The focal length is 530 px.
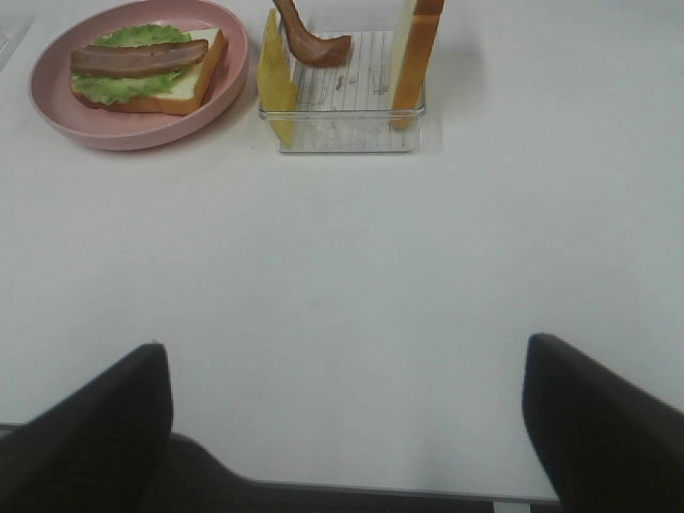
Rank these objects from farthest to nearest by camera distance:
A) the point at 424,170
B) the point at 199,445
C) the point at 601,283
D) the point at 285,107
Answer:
the point at 285,107, the point at 424,170, the point at 601,283, the point at 199,445

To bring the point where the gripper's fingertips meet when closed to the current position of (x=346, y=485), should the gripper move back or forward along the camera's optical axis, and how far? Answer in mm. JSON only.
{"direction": "forward", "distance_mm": 183}

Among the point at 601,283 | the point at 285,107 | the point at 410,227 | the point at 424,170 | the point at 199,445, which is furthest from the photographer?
the point at 285,107

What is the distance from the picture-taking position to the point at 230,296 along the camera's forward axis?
0.379m

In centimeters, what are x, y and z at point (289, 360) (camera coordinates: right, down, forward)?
(-3.4, 8.1, 34.8)

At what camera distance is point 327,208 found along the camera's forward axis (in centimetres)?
41.7

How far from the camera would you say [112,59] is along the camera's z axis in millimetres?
500

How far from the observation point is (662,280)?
14.14 inches

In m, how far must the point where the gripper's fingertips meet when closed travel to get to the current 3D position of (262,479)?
0.222

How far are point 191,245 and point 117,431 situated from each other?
324mm

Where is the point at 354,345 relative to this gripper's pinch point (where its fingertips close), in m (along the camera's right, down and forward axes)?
(0.008, 0.040, 0.230)

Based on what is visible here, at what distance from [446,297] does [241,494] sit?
0.576 ft

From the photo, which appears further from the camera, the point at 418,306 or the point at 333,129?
the point at 333,129

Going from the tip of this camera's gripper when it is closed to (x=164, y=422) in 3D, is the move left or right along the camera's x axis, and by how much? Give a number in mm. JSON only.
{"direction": "left", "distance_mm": 38}

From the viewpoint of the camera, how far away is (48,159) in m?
0.473

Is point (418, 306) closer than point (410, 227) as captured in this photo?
Yes

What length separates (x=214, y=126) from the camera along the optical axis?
0.482 m

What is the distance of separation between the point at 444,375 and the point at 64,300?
0.271 meters

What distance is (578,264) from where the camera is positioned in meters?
0.371

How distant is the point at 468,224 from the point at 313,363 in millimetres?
154

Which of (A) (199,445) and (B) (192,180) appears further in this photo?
(B) (192,180)

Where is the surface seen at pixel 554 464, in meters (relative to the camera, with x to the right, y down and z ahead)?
(0.042, 0.046, 0.108)

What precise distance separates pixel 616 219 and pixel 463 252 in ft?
0.373

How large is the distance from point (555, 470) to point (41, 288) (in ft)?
1.282

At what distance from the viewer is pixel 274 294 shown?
377 millimetres

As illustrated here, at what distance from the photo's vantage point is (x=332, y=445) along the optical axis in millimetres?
316

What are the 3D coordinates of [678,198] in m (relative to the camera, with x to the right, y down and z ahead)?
(0.247, -0.028, 0.397)
